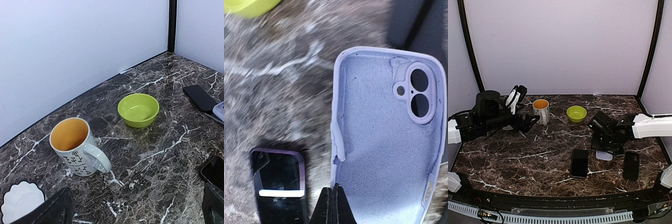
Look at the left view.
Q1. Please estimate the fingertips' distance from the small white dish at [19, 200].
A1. Straight-line range from the fingertips to the small white dish at [19, 200]: 38.1 centimetres.

